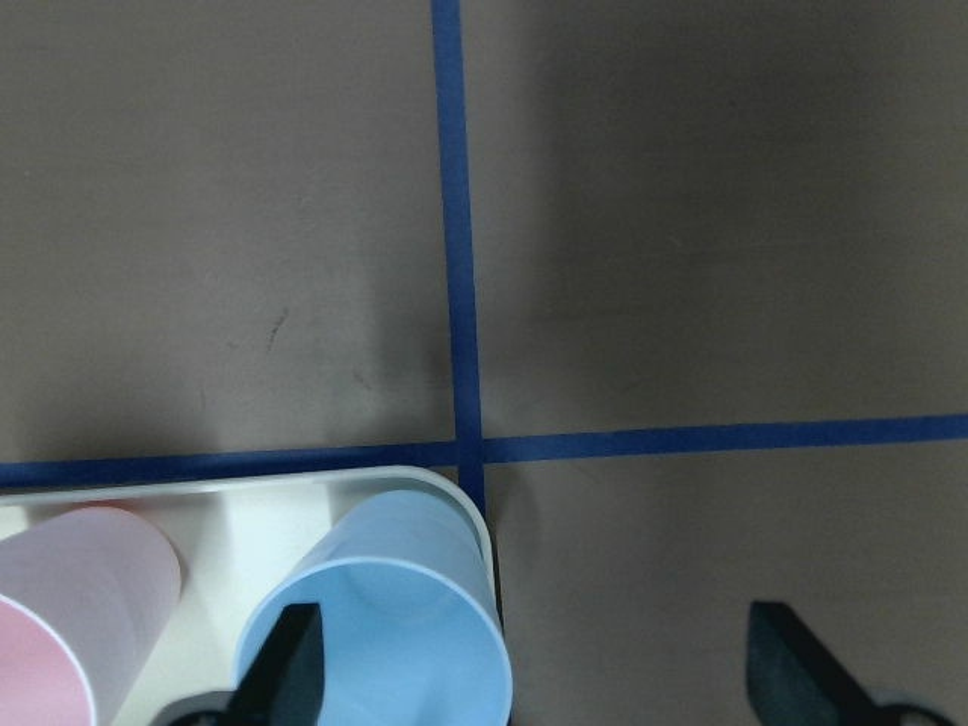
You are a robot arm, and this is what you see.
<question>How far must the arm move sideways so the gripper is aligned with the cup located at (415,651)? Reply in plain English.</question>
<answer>It's 40 mm left.</answer>
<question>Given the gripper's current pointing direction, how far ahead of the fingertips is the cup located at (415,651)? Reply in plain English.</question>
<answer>Something like 92 mm.</answer>
